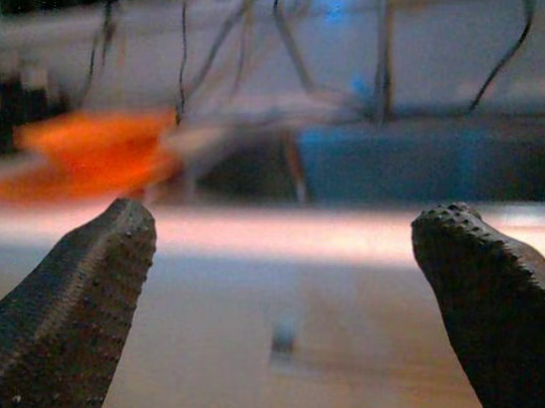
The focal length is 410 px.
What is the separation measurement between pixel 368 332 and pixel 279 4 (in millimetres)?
607

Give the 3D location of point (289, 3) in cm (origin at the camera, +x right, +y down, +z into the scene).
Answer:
(3.0, -35.8, 70.2)

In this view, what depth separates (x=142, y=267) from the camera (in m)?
0.093

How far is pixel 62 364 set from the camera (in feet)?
0.199

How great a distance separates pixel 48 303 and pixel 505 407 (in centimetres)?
8.0

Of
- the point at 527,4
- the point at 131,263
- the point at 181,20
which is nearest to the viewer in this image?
the point at 131,263

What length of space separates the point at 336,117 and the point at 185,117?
319 millimetres

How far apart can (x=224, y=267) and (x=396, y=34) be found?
578 millimetres

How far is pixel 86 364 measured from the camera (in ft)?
0.219

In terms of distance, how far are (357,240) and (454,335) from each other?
23.6 cm

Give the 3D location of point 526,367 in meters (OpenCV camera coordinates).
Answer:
(0.042, 0.027, 0.069)

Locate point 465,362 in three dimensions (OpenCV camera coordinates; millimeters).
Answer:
(40, 33, 85)

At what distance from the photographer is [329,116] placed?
2.571 feet

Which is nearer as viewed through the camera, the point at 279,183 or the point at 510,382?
the point at 510,382

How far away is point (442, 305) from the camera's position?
94mm

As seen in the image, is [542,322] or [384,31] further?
[384,31]

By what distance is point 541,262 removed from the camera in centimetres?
7.4

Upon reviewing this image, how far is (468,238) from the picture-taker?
8.5cm

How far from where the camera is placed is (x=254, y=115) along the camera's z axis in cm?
82.2

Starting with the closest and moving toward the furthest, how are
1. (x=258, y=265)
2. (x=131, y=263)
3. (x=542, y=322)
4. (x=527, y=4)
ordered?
(x=542, y=322), (x=131, y=263), (x=258, y=265), (x=527, y=4)

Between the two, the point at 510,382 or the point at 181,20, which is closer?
the point at 510,382

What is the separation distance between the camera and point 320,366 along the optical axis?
0.333 metres

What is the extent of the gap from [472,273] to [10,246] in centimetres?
40.7
